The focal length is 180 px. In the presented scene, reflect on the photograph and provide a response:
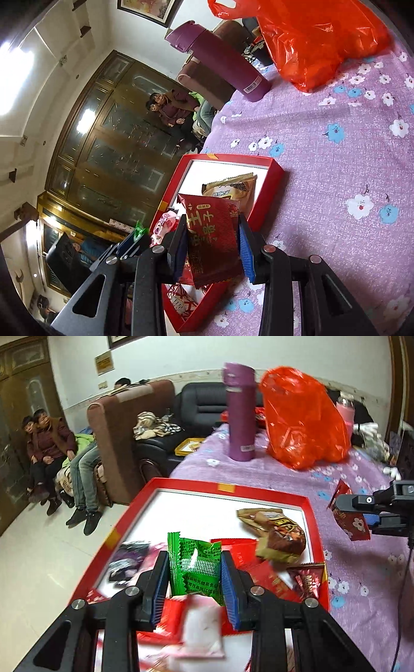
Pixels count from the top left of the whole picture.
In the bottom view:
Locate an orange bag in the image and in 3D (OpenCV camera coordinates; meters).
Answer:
(302, 420), at (0.223, -0.193, 0.354)

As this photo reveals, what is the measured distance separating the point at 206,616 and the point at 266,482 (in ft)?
0.884

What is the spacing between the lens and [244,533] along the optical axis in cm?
24.9

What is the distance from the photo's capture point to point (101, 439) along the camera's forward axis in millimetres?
1119

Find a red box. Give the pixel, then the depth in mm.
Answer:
[312,521], 235 mm

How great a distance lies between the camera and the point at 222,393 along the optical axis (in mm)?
1425

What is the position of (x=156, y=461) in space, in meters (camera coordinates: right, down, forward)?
(-0.376, -0.322, 1.322)

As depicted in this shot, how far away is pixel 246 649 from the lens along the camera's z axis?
135 millimetres

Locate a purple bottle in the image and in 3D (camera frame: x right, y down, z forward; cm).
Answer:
(240,425), at (7.5, -17.1, 37.5)

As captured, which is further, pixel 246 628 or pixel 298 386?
pixel 298 386

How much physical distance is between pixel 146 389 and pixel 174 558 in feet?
5.313

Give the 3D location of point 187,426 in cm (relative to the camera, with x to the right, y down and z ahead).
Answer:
(-16.7, -69.3, 155.1)

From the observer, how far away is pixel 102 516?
1469 mm

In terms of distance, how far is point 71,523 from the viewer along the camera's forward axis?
4.566ft

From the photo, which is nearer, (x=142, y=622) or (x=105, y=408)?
(x=142, y=622)

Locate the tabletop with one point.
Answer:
[362,575]

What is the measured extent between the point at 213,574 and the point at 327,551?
20.9cm

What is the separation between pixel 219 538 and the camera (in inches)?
9.02

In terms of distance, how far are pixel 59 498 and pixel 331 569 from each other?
243.3 centimetres

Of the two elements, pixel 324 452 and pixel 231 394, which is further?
pixel 324 452

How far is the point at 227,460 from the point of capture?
16.49 inches
